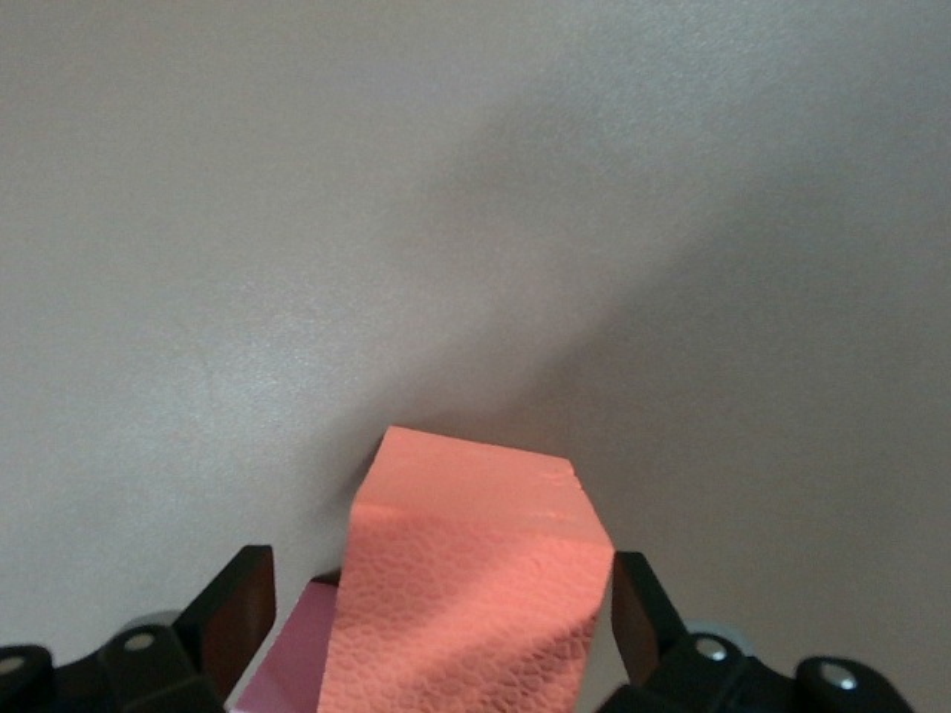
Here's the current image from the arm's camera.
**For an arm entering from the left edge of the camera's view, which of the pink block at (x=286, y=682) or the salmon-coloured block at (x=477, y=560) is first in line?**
the pink block

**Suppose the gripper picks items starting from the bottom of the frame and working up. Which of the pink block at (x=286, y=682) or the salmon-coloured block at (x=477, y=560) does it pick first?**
the pink block

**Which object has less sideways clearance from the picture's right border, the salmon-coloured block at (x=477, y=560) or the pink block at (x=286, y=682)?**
the salmon-coloured block

